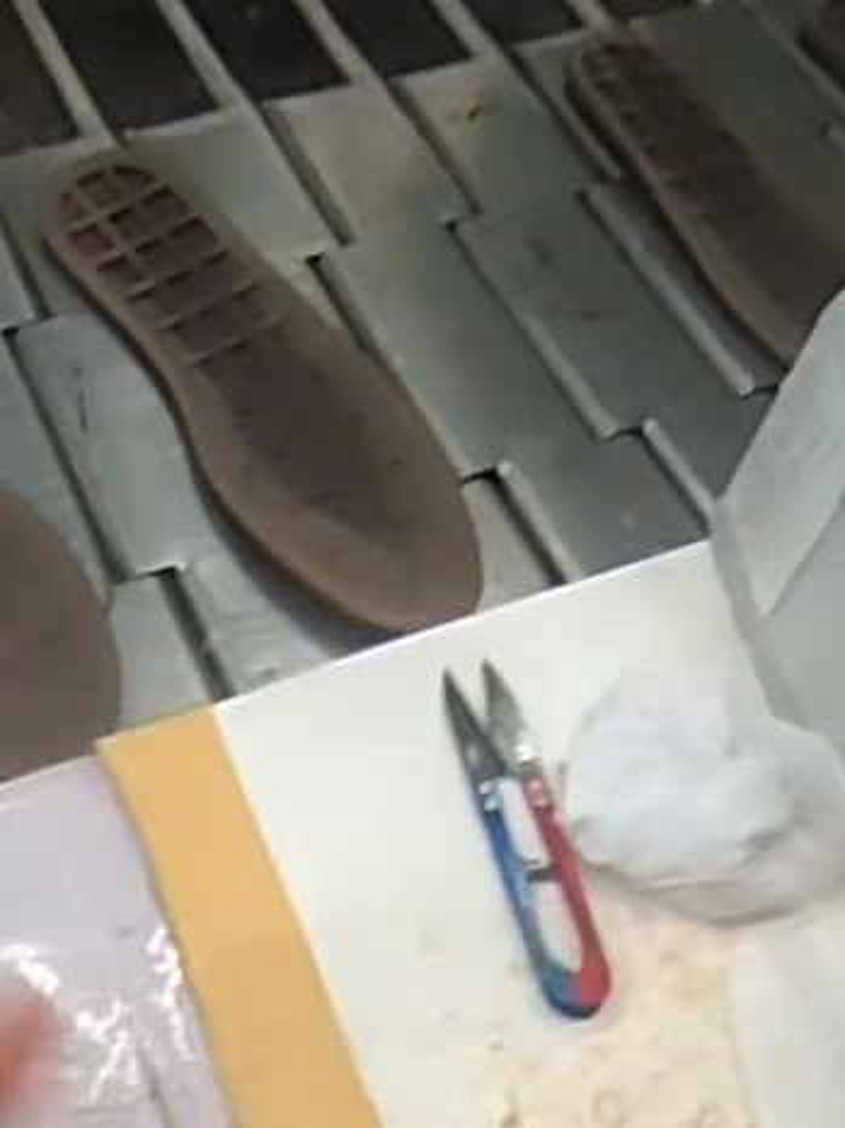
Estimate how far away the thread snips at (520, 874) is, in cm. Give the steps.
Edge pixels: (481, 667), (601, 1009)
True span ~ 9.9 cm
Apparent span = sqrt((601 - 481)**2 + (1009 - 667)**2) = 362 px
Focal length ~ 1610 px
Depth = focal length * true span / apparent span = 1610 * 9.9 / 362 = 44.0 cm
